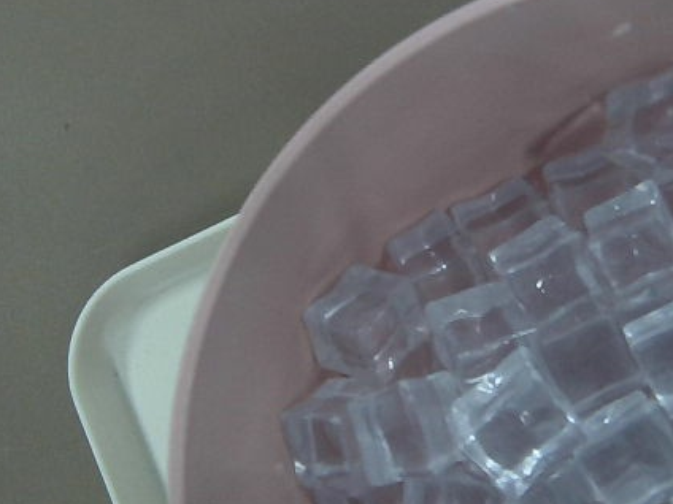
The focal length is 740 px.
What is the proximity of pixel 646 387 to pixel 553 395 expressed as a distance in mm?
23

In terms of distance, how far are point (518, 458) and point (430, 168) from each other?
2.87 inches

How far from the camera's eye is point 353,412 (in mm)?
181

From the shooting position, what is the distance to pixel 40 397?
0.269m

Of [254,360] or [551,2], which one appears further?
[254,360]

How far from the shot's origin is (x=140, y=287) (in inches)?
10.14

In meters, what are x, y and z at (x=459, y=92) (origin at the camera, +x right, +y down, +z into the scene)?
(0.027, -0.036, 0.163)

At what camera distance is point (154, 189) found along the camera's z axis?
0.869 feet

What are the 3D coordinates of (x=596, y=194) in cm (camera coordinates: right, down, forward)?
(6.7, -1.5, 18.7)

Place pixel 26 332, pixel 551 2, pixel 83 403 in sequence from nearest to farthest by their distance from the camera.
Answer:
pixel 551 2
pixel 83 403
pixel 26 332

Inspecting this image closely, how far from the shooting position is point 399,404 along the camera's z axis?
17.9 cm

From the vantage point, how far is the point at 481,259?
193 mm

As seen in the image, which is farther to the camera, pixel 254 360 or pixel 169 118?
pixel 169 118

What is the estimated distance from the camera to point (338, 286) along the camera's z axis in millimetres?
184

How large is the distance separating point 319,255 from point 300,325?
0.018 m

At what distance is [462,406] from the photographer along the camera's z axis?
0.176 meters

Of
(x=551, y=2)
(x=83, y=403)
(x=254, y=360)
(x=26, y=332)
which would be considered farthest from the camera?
(x=26, y=332)

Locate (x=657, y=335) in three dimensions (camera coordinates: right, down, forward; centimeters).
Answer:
(7.8, 2.0, 17.3)

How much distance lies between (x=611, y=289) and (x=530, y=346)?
2.6 centimetres

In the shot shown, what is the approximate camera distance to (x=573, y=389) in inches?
6.77

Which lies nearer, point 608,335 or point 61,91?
point 608,335

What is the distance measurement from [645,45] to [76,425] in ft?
0.718
